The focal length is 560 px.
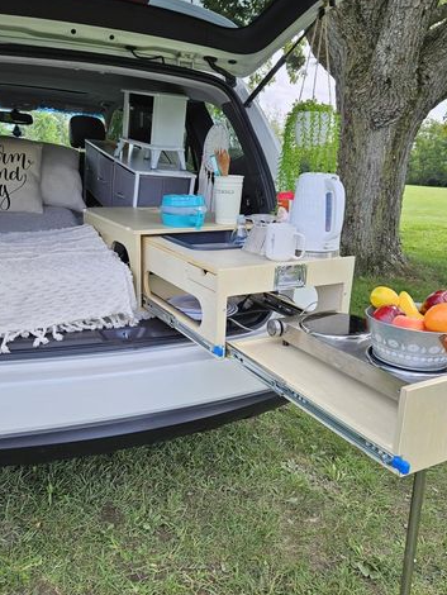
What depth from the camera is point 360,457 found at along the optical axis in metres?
2.13

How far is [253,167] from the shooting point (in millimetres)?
2278

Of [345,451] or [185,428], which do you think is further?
[345,451]

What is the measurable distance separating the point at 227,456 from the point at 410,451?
4.31 feet

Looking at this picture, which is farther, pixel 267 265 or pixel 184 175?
pixel 184 175

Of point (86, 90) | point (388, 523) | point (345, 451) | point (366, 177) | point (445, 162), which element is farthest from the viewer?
point (445, 162)

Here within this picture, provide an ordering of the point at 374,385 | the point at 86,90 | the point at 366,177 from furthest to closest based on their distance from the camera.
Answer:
1. the point at 366,177
2. the point at 86,90
3. the point at 374,385

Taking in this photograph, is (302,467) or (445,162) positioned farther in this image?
(445,162)

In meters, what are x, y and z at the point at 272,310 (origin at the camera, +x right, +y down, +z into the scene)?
(0.14, 0.04, 1.65)

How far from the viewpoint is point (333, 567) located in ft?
5.08

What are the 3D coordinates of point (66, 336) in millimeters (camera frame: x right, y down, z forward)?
(-438, 108, 1554)

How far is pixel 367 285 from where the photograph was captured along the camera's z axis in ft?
14.6

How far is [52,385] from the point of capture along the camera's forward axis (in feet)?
4.46

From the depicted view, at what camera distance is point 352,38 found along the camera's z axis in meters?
4.15

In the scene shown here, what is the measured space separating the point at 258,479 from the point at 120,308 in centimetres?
80

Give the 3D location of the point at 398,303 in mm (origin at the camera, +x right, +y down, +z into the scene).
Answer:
(351, 12, 1140)

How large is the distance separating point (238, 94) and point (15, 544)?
1.84m

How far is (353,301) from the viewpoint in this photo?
155 inches

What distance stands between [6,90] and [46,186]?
2.45ft

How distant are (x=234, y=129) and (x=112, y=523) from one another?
1582 millimetres

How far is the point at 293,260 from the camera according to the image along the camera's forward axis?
4.72ft

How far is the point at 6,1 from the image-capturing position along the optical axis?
5.62 feet

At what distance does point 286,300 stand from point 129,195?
3.49 feet
